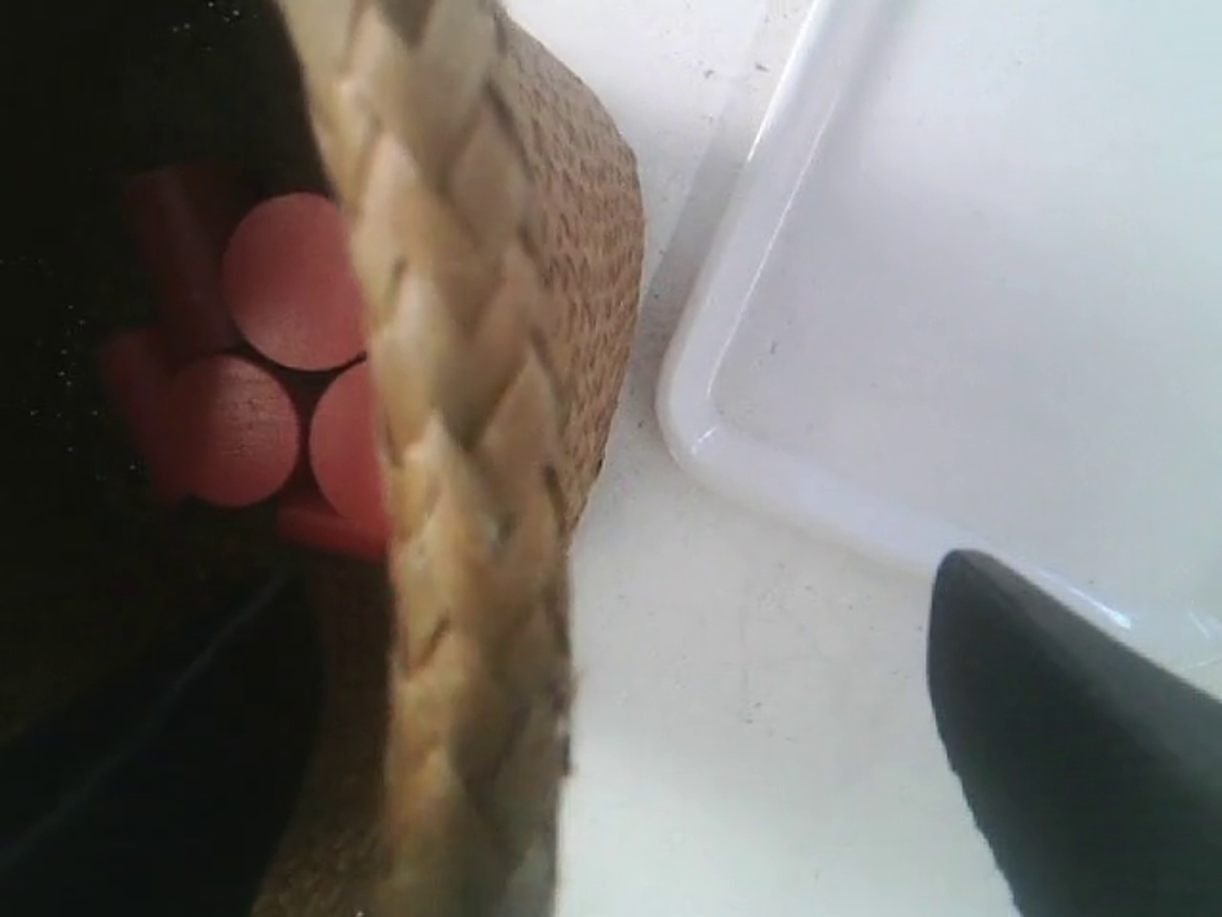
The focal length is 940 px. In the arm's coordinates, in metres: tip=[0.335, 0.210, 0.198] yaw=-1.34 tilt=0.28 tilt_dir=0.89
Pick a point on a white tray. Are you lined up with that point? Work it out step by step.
White tray: pixel (948, 342)
Spot straight below the gripper: (697, 444)
Offset right in the image ≈ 0.076 m
Offset up in the image ≈ 0.035 m
Image right, in the arm's axes = (cos(yaw), sin(yaw)) = (cos(-1.34), sin(-1.34)) = (0.229, -0.973)
Image up, in the arm's axes = (-sin(yaw), cos(yaw)) = (0.973, 0.229)
Move = offset right × image right + offset up × image up = 0.076 × (0.229, -0.973) + 0.035 × (0.973, 0.229) = (0.051, -0.066) m
New position = tip + move = (0.335, 0.210) + (0.051, -0.066) = (0.386, 0.144) m
Distance to move = √(0.051² + (-0.066)²) = 0.083 m
Lined up (within 0.02 m)? 0.083 ≥ 0.02, so no
